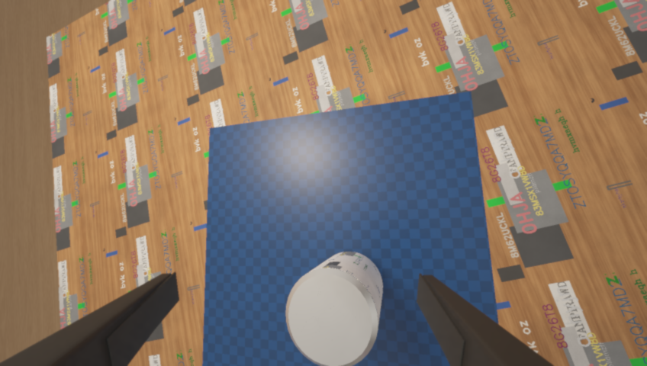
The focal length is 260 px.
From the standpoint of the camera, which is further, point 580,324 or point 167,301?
point 580,324

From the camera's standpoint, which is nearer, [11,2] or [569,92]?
[569,92]

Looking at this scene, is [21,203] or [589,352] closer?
[589,352]

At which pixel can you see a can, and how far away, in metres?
(336, 310), 0.195 metres

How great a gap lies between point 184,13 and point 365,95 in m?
0.34

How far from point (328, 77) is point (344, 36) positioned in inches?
2.32

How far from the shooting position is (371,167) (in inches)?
12.31

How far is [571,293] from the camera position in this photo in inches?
9.76

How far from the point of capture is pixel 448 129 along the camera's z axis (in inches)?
11.63

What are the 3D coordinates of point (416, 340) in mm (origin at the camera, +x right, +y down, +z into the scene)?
(101, 170, 276)

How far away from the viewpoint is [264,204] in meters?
0.34

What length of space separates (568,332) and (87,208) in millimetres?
660

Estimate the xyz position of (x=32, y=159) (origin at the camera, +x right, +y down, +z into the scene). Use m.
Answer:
(-1.657, -0.132, 1.458)

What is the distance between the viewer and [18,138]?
1514 mm

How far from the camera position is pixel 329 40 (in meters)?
0.35

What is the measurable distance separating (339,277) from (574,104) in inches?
11.86

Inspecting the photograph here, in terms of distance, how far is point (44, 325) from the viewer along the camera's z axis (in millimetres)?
1276

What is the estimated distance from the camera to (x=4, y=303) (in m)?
1.37
